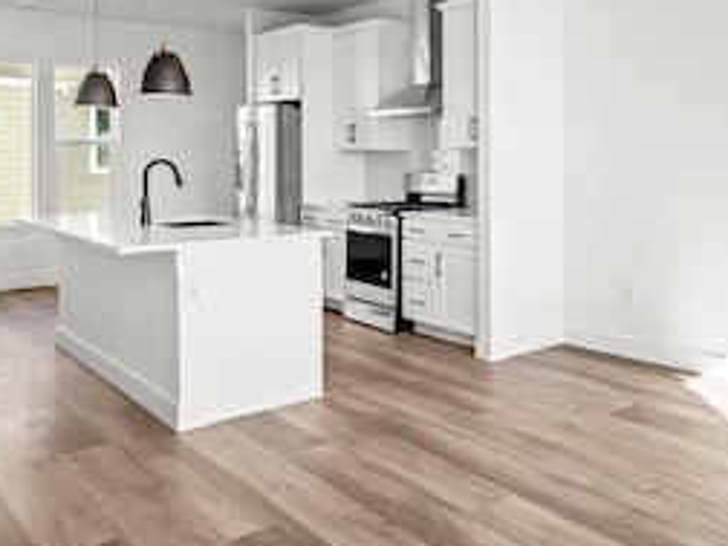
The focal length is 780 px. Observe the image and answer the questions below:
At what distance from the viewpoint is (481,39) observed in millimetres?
4832

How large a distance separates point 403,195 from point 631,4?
10.2ft

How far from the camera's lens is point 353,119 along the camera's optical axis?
6.93m

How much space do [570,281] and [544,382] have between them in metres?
1.06

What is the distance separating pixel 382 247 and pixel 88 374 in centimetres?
199

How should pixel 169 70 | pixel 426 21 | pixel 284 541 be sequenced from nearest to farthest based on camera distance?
pixel 284 541, pixel 169 70, pixel 426 21

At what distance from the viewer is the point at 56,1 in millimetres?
7614

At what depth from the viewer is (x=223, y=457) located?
3716 millimetres

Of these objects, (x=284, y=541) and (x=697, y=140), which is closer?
(x=284, y=541)

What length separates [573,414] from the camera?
12.7 feet

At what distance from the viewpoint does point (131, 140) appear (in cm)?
853

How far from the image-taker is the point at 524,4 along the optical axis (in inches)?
191

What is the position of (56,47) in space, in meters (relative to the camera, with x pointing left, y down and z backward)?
(2.75, -2.18, -8.22)

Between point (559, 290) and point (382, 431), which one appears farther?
point (559, 290)

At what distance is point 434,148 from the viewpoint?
259 inches

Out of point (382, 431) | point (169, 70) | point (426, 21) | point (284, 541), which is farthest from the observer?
point (426, 21)

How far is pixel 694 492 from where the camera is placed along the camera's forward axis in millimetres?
2894

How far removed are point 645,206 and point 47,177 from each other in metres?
5.91

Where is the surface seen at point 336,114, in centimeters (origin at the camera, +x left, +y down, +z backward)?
(19, -139, -695)

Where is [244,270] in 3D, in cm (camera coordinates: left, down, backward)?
(54, -4, -424)

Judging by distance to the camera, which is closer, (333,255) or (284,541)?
(284,541)

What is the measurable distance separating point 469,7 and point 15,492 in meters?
3.75

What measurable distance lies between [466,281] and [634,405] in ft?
5.39
